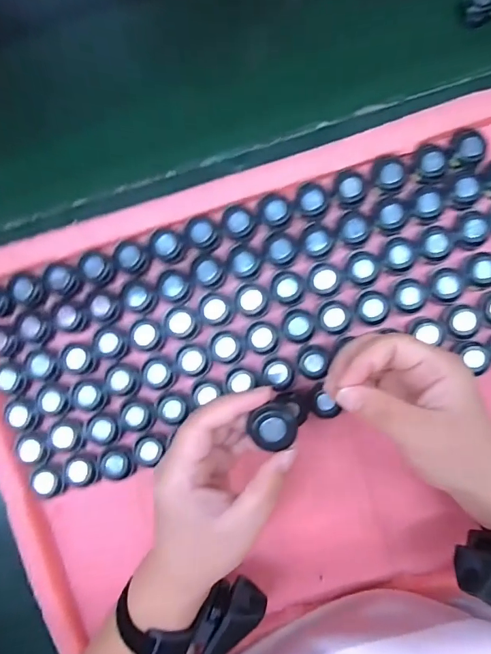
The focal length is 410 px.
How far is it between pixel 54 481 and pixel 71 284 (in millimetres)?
167

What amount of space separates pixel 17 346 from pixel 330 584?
33.3 centimetres

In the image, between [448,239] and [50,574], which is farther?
[50,574]

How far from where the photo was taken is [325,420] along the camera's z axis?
33.2cm

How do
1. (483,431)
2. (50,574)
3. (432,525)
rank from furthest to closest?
(50,574) → (432,525) → (483,431)

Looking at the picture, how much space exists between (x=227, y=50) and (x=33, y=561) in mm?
517

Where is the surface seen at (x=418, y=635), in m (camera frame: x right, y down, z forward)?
(0.112, 0.201, 0.235)

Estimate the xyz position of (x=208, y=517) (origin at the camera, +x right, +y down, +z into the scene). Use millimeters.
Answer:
(-20, 107, 220)

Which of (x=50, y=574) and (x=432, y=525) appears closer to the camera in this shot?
(x=432, y=525)

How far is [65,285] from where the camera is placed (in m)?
0.360

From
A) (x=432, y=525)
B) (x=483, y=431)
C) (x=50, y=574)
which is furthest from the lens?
(x=50, y=574)

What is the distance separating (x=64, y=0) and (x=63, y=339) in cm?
33.6

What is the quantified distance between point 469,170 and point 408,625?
1.115ft

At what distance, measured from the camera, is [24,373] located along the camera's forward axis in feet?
1.182

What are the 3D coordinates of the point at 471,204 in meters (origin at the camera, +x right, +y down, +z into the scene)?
(0.182, -0.096, 0.323)

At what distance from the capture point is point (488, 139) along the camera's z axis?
1.075 feet

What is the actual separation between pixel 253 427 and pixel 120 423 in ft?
0.516

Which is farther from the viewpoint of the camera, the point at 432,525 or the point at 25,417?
the point at 25,417

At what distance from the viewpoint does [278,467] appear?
22.7 cm

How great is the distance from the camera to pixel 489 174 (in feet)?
1.044

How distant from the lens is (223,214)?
0.346 metres

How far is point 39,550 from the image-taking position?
1.148ft

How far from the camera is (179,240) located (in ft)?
1.141
